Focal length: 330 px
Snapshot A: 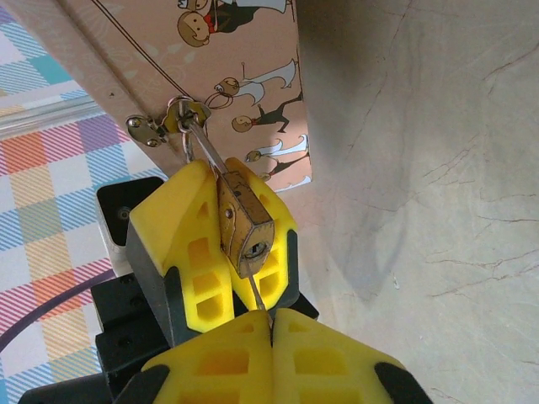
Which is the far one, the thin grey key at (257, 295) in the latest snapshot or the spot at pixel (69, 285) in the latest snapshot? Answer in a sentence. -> The spot at pixel (69, 285) in the latest snapshot is further.
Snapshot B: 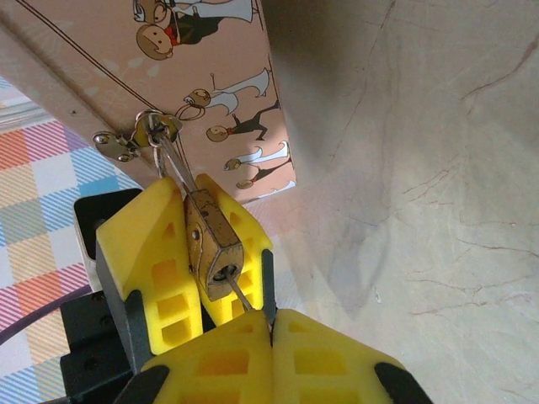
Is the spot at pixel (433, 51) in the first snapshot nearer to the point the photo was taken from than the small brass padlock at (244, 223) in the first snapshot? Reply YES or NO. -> NO.
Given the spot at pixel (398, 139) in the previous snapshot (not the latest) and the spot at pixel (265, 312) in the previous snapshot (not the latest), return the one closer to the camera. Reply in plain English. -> The spot at pixel (265, 312) in the previous snapshot (not the latest), I think.
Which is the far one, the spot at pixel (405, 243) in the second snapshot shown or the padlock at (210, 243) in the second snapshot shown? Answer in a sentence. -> It would be the spot at pixel (405, 243) in the second snapshot shown.
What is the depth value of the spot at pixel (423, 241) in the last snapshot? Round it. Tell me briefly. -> Roughly 0.15 metres.
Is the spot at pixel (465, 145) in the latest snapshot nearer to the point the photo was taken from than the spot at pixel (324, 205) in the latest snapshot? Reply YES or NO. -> YES.
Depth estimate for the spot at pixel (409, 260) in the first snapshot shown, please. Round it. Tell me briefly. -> 0.19 metres, roughly.
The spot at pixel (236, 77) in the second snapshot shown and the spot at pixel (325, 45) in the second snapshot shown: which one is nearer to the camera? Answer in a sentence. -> The spot at pixel (236, 77) in the second snapshot shown is closer.
